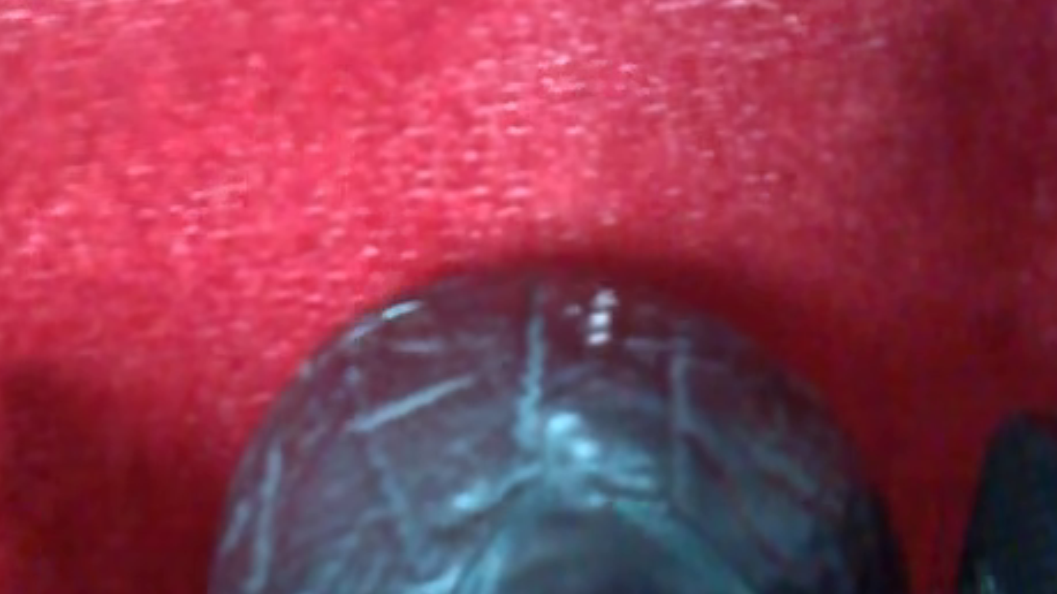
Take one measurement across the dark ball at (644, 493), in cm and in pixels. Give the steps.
Physical span ~ 5.4 cm
Edge pixels: (229, 493), (876, 493)
Span in the image = 876 - 229 = 647 px
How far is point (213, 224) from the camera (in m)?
0.148
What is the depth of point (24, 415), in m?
0.152
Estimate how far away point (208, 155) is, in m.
0.146
